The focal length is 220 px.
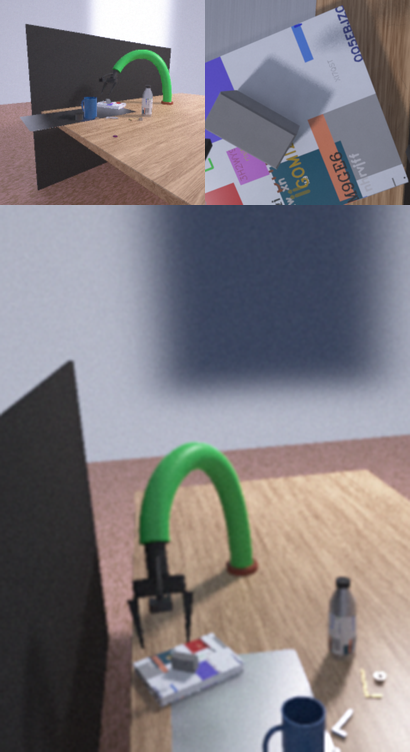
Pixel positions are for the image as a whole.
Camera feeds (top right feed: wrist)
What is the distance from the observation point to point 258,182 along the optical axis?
0.159 metres

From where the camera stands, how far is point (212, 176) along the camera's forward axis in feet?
0.525

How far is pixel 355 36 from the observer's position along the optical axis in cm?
16.8

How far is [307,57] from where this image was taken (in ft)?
0.495

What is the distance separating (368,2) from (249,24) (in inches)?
3.56

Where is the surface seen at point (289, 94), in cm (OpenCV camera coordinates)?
(-1.2, -0.6, 15.3)

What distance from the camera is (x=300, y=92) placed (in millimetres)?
153

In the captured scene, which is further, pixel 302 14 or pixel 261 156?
pixel 302 14

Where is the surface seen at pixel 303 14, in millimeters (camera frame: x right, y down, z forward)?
(-3, -66, 167)

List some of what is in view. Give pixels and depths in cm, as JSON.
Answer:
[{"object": "book", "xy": [307, 94], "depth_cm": 15.3}, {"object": "block", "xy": [251, 127], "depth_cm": 12.7}]

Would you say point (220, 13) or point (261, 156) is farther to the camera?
point (220, 13)

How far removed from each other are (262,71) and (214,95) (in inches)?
1.50

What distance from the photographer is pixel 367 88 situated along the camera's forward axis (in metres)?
0.151

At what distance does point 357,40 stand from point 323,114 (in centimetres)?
6.3

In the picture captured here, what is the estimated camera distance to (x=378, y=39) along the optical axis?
167 mm

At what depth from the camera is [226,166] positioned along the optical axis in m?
0.159

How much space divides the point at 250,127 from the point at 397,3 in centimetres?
13.8
